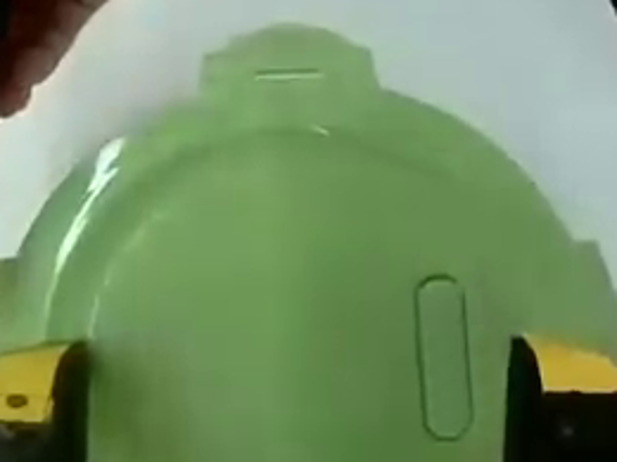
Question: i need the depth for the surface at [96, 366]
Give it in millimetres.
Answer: Around 116 millimetres

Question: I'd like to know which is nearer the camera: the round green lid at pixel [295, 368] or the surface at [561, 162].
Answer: The round green lid at pixel [295, 368]

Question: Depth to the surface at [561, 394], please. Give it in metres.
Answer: Around 0.092 metres

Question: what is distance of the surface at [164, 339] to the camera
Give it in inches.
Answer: Around 4.7 inches

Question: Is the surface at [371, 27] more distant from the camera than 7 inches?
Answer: Yes

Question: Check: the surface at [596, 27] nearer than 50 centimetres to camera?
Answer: Yes

